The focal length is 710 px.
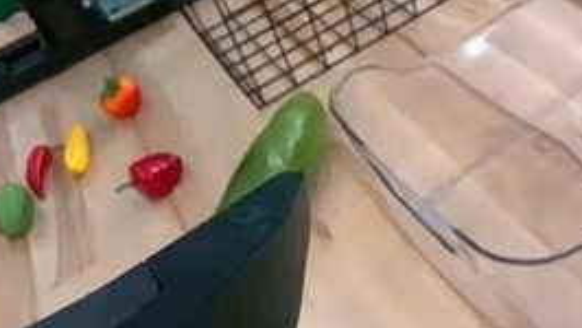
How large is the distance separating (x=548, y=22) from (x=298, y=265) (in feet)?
1.501

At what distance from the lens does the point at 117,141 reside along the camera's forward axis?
598 millimetres

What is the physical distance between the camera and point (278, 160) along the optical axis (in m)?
0.451

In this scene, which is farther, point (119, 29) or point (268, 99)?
point (119, 29)

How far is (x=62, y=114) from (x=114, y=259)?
20.9 centimetres

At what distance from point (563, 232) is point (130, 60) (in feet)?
1.479

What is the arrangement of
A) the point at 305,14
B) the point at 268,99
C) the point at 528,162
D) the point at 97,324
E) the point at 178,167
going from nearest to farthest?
the point at 97,324 < the point at 528,162 < the point at 178,167 < the point at 268,99 < the point at 305,14

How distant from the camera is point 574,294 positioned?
344 mm

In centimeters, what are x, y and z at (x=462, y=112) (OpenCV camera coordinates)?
(11.6, -3.4, 46.7)

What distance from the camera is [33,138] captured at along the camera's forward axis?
647 millimetres

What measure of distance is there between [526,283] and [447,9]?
27.4 cm

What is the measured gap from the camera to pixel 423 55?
52.9cm

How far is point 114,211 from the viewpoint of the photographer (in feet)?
1.753

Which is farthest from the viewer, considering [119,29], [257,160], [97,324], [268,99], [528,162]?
[119,29]

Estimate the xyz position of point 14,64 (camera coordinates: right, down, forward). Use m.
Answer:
(-0.261, -0.098, 0.731)

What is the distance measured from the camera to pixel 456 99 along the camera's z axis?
18.93 inches

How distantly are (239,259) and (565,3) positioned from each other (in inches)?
19.60

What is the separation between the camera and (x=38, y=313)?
489 mm

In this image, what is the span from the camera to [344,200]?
455 mm

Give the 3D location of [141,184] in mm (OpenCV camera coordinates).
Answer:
(-99, 13, 517)

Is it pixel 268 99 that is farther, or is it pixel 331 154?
pixel 268 99

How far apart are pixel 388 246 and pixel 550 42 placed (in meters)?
0.198

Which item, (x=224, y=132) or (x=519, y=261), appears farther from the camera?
(x=224, y=132)
